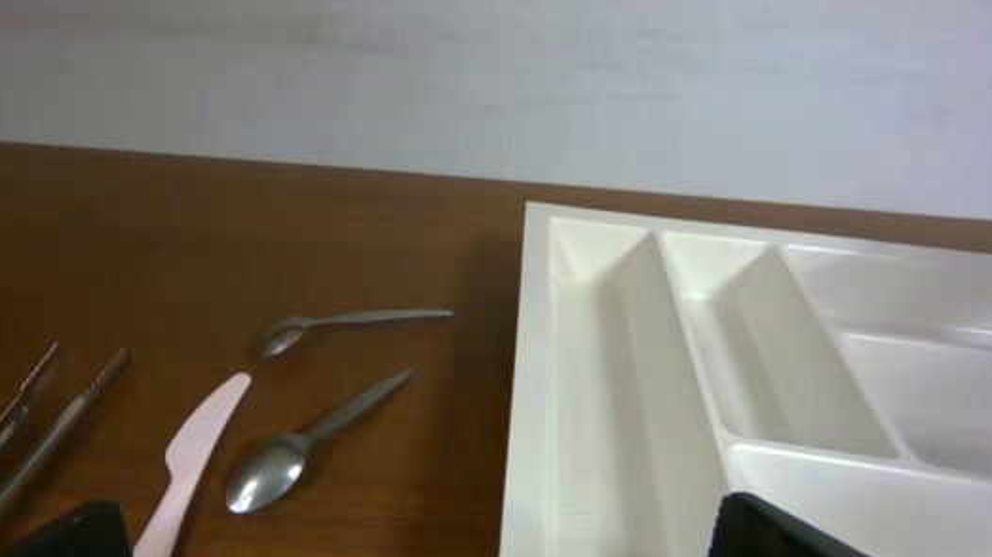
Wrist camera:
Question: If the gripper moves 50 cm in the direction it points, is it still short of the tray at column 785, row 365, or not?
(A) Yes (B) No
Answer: B

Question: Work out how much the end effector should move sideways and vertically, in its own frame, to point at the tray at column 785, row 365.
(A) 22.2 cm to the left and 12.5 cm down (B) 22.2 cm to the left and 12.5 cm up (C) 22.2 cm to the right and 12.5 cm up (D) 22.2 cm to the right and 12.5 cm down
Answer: D

